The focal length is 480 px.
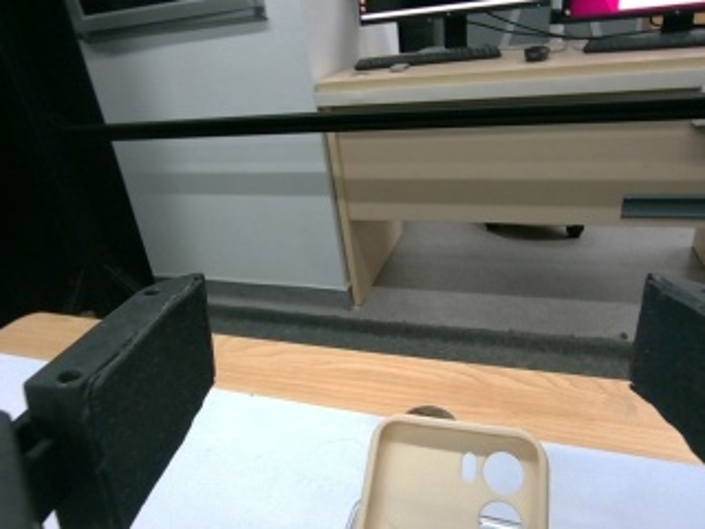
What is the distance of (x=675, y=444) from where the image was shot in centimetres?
31.4

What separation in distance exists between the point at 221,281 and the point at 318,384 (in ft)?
4.751

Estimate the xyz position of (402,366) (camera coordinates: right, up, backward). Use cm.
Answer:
(4.7, -9.5, -44.3)

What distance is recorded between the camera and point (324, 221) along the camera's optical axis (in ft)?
5.022

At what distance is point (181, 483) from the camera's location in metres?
0.340

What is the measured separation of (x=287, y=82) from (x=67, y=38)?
22.55 inches

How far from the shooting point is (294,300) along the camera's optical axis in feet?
5.637

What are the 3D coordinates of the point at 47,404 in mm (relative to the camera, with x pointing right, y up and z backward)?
(-35, -16, -56)

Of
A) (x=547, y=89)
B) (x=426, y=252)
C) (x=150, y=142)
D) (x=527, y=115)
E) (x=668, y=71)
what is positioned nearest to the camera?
(x=527, y=115)

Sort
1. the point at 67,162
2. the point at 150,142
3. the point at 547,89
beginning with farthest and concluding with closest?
the point at 150,142
the point at 67,162
the point at 547,89

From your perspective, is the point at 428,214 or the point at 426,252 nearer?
the point at 428,214

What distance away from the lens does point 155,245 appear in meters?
1.829

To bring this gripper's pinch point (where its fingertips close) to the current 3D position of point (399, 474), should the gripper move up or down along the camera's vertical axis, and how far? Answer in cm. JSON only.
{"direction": "down", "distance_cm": 9.3}

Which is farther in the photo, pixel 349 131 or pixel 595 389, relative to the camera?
pixel 349 131

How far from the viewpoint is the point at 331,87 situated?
1.305 metres

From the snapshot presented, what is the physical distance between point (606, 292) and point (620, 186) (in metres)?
0.464

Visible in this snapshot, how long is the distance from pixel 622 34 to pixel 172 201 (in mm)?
1501

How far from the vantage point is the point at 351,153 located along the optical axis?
1415 millimetres

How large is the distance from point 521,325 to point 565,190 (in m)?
0.430

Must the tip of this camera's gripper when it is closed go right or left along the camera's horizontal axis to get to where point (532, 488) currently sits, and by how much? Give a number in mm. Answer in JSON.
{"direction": "right", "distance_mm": 64}

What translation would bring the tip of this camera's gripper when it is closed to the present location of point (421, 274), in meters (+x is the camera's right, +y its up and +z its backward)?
(0.247, -0.030, -1.676)

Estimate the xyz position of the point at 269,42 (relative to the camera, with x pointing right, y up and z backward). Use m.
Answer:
(-0.221, 0.599, -1.301)

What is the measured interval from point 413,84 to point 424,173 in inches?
10.12

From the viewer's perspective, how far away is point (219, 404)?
0.407 metres

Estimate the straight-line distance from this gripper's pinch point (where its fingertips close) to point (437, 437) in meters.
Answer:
0.140

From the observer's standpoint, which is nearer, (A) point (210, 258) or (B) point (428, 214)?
(B) point (428, 214)

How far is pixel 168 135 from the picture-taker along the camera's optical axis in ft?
3.953
